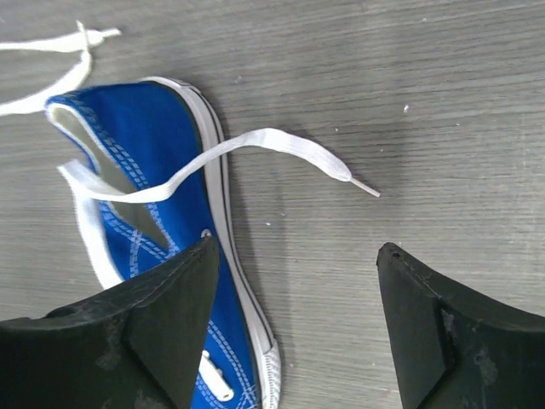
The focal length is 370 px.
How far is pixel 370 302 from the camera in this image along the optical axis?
0.716 ft

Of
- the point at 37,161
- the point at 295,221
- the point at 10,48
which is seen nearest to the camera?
the point at 295,221

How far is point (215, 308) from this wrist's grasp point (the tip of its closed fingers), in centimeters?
7.3

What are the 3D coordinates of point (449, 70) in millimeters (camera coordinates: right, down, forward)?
(85, -65, 170)

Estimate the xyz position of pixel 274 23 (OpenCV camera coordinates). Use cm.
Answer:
(0.1, -9.5, 19.5)

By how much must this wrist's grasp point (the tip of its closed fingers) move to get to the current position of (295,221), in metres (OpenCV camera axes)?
(0.004, -0.007, 0.073)

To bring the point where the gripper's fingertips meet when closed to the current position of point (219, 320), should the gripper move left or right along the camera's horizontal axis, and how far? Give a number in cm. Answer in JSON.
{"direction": "left", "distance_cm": 3.8}

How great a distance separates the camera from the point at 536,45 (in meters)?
0.15

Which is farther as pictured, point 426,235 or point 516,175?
point 426,235

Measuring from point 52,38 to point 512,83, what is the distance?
271 mm

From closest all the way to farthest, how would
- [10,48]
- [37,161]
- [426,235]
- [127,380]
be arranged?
[127,380]
[426,235]
[10,48]
[37,161]

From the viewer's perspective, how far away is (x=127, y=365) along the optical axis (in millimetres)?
77

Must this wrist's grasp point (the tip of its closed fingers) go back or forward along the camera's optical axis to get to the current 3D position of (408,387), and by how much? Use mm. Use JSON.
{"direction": "back", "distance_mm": 44}

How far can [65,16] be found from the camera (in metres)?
0.24

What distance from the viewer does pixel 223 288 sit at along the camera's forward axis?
0.20 m

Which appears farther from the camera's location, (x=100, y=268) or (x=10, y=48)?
(x=10, y=48)

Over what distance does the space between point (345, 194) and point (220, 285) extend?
85 millimetres

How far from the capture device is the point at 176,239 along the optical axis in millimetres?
190

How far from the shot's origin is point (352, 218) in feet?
0.68

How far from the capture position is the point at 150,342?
0.09 metres

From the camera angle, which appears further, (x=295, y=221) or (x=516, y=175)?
(x=295, y=221)

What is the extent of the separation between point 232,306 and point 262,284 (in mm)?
35

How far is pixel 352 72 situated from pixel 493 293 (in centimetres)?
14.1

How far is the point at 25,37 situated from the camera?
0.26 meters

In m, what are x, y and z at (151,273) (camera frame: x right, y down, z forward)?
(-0.034, 0.020, 0.108)

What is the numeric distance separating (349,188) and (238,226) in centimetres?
7.6

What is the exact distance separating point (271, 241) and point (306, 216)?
1.16 inches
